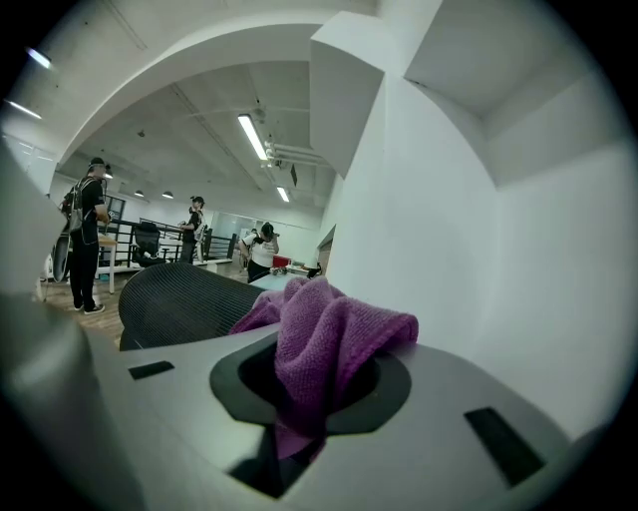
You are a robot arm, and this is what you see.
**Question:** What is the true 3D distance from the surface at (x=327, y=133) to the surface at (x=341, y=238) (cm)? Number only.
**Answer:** 35.4

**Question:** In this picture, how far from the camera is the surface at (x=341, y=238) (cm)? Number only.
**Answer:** 44.0

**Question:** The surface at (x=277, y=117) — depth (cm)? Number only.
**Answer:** 195.2

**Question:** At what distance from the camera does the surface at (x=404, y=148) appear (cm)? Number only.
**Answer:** 14.1

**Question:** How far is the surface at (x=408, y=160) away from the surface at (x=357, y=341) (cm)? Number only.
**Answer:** 18.5

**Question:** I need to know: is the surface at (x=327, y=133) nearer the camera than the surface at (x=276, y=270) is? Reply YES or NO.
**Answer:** YES

